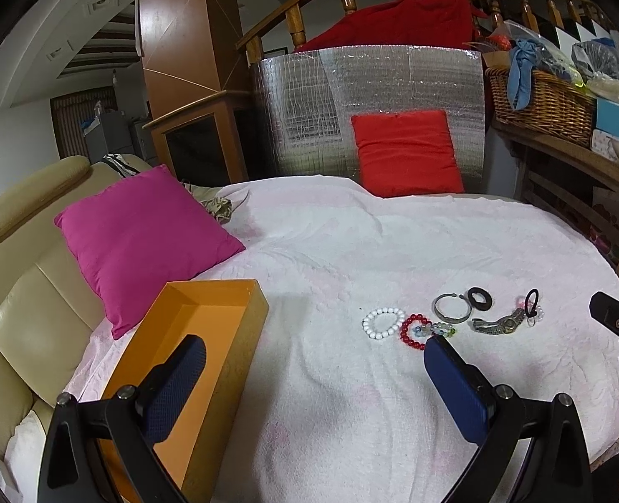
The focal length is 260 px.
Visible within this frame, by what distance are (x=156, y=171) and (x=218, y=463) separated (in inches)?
28.01

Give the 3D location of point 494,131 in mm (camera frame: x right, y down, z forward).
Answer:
(875, -587, 887)

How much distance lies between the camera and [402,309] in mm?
377

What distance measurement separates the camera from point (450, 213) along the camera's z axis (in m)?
0.63

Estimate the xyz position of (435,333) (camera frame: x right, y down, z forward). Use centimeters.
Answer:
(17.8, 11.4, 31.9)

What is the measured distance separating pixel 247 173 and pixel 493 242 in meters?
0.96

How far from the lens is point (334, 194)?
2.387 ft

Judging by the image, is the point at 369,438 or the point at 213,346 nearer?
the point at 369,438

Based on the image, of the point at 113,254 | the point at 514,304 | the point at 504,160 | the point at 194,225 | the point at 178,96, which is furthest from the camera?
the point at 504,160

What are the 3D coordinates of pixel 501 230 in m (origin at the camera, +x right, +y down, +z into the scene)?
(0.482, -0.060, 0.511)

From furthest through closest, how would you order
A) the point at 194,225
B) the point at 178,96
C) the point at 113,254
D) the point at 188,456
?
the point at 178,96 → the point at 194,225 → the point at 113,254 → the point at 188,456

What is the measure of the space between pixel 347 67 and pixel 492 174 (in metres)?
0.85

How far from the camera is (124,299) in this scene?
421 millimetres

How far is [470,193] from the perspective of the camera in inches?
41.29

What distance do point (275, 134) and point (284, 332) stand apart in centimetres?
98.7

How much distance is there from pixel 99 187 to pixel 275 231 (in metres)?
0.66

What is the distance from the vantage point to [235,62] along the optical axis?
895mm

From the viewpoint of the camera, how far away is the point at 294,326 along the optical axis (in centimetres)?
38.1

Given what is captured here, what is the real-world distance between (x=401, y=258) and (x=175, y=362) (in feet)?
1.53

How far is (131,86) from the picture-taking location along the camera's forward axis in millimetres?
3394

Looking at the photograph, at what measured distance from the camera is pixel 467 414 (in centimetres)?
6.1

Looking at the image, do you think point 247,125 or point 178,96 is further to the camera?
point 247,125

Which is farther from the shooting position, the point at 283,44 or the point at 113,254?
the point at 283,44
